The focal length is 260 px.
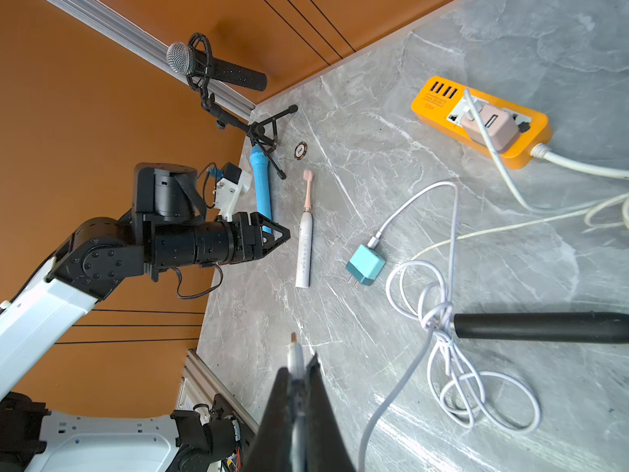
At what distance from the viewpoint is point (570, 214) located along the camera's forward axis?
0.274m

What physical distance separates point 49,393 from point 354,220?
77.1cm

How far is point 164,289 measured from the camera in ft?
2.369

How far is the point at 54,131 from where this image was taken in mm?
538

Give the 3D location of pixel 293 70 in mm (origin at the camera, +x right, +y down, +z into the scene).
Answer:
(-55, -387, 652)

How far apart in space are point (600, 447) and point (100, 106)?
937 mm

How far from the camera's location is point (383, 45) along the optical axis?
488mm

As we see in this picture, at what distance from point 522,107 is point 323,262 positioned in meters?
0.330

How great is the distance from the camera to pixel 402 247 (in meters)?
0.387

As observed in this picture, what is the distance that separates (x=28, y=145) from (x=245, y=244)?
55.4cm

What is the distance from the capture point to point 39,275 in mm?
273

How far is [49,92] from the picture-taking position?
52.7 cm

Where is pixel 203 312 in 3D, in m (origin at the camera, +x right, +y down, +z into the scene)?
(-0.348, 0.220, 0.808)

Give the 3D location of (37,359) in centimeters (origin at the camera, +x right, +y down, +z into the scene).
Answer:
(-30.2, 12.6, 27.2)

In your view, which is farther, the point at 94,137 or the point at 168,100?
the point at 168,100

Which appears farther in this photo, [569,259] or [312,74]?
[312,74]

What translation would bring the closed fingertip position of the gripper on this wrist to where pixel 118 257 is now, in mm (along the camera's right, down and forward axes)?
(-213, -26, 185)

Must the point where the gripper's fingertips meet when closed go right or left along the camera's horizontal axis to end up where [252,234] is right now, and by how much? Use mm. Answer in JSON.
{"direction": "left", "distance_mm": 84}

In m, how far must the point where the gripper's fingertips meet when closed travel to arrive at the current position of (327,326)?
0.367

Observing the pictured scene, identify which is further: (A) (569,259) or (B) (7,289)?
(B) (7,289)

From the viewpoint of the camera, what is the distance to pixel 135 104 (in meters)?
0.641

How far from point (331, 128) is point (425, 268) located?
12.71 inches

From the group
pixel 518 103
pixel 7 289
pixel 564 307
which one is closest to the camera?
pixel 564 307

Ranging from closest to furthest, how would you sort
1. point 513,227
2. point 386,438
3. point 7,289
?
point 513,227 < point 386,438 < point 7,289

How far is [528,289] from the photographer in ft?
0.940

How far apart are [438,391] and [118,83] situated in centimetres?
86.1

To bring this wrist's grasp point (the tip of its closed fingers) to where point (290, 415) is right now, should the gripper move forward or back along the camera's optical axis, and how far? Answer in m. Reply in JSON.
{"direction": "back", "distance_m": 0.024}
